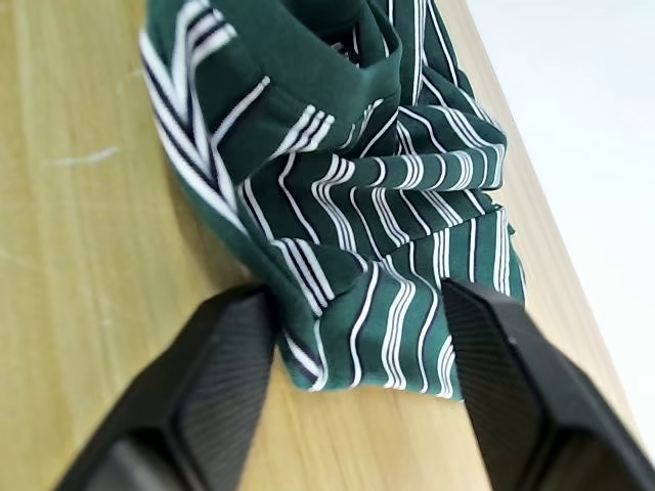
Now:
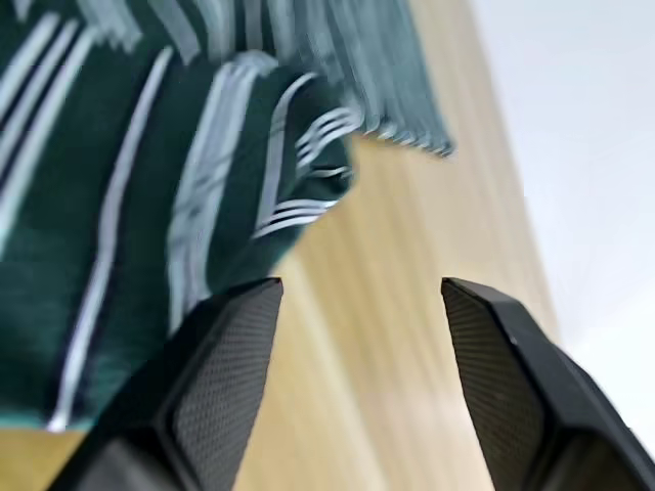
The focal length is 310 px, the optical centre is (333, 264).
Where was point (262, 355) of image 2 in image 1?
on the gripper
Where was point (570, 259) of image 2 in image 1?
out of view
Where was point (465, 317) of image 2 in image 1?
on the gripper
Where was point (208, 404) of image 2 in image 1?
on the gripper
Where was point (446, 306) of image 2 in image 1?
on the gripper
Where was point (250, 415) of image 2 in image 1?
on the gripper
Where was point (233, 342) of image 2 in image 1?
on the gripper
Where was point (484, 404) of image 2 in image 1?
on the gripper
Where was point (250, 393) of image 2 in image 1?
on the gripper
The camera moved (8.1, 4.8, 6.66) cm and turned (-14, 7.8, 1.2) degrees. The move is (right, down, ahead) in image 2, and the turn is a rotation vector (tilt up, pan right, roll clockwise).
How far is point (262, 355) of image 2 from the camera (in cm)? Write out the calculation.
In image 1: it moves with the camera, so can't triangulate
Estimated depth ~ 8.7 cm
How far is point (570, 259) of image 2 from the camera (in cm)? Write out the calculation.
In image 1: out of view, so can't triangulate
Estimated depth ~ 52.2 cm
